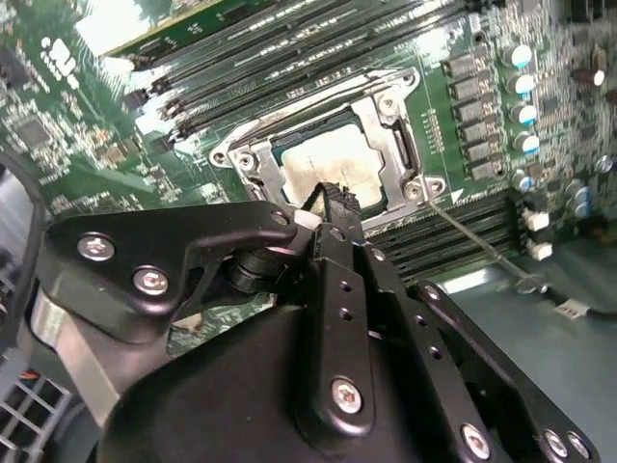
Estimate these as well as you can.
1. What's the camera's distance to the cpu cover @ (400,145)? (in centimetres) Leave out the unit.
17.8
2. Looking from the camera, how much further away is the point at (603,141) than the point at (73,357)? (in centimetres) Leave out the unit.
11.9
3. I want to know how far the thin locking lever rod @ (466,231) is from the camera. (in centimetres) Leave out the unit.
20.8
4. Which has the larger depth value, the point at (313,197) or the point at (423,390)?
point at (313,197)
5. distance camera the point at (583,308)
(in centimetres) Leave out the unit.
18.1
